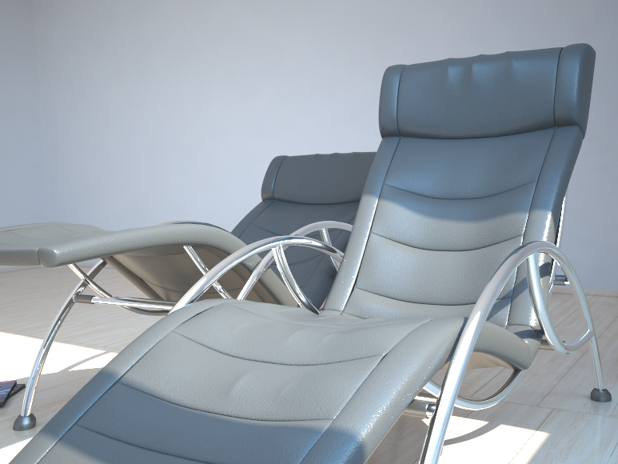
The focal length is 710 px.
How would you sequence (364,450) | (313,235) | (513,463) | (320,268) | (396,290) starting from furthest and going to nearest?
1. (313,235)
2. (320,268)
3. (396,290)
4. (513,463)
5. (364,450)

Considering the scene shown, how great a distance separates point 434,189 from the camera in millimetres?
2374

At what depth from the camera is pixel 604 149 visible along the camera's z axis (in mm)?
4434

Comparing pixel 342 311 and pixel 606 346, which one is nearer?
pixel 342 311

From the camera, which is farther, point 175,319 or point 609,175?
point 609,175

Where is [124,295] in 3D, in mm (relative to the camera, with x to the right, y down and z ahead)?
(-1368, 473, 5334)

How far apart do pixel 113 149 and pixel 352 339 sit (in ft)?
19.2

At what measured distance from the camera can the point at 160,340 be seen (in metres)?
1.57

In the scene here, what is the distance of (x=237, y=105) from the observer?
19.7 feet

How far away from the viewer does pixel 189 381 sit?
1.42 m

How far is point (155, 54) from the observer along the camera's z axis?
6454mm

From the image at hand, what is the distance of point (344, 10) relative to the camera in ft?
17.6

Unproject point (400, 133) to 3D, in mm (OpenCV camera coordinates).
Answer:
(335, -359, 2573)

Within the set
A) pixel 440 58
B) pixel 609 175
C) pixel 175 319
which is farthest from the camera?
pixel 440 58

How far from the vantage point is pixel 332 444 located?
111 cm

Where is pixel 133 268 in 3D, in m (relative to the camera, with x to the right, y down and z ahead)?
(-0.65, 0.14, 2.68)

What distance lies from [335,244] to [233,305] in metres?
1.29

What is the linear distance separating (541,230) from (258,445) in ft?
3.97

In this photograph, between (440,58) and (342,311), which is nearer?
(342,311)

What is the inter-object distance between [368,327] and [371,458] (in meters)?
0.80

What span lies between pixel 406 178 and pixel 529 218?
1.63 feet

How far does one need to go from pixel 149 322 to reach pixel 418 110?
2.42 metres

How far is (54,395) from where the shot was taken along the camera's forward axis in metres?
2.90
